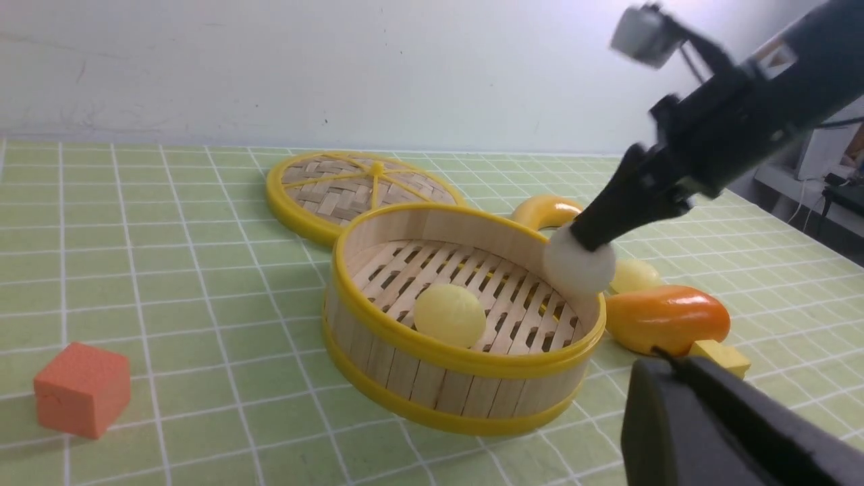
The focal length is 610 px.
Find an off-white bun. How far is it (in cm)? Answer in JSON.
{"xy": [580, 268], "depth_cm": 46.0}
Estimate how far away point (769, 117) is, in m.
0.346
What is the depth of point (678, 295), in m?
0.556
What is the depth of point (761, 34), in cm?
109.7
